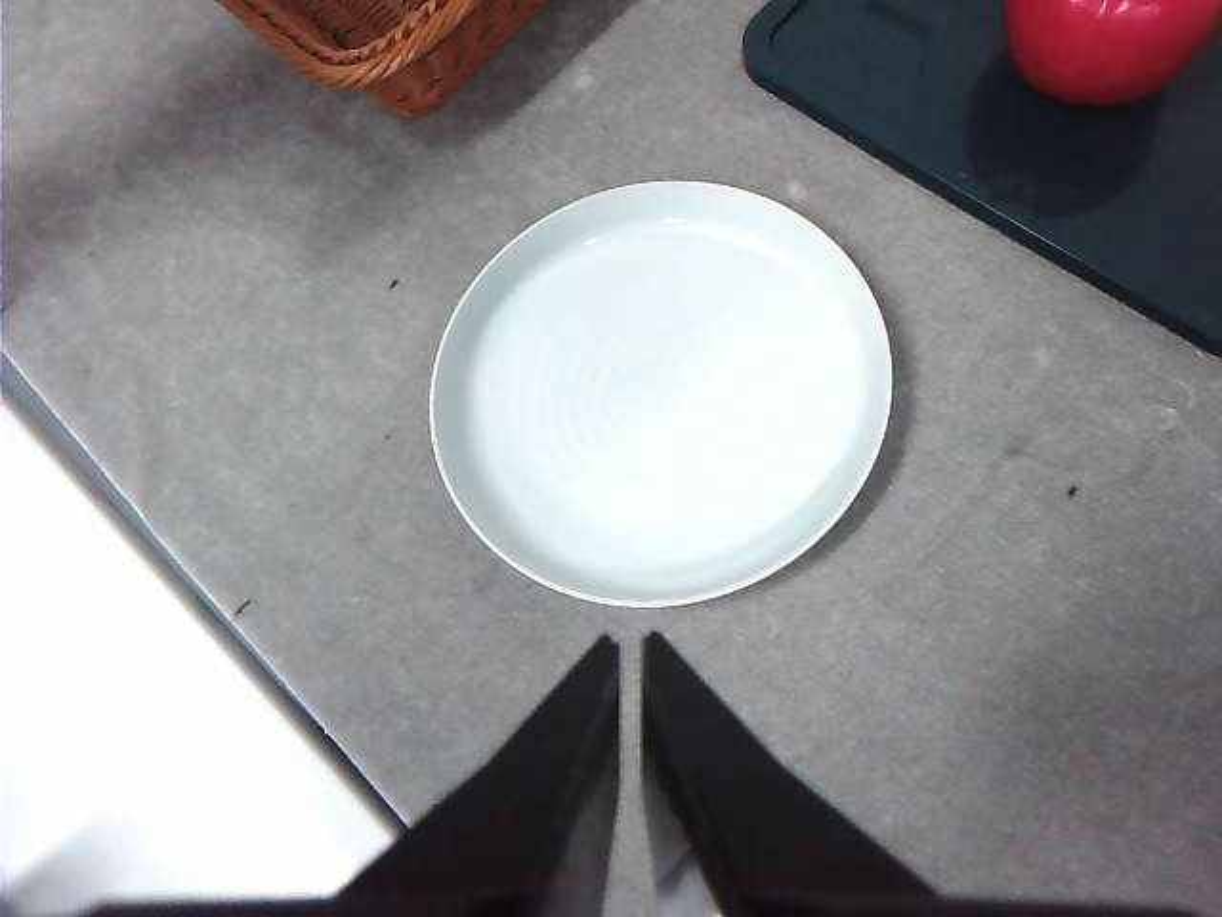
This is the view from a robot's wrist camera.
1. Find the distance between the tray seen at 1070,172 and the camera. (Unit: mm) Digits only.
357
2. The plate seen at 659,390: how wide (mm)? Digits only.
187
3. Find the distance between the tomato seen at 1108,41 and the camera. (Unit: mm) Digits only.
318
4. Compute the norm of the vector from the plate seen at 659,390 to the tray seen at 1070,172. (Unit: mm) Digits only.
191
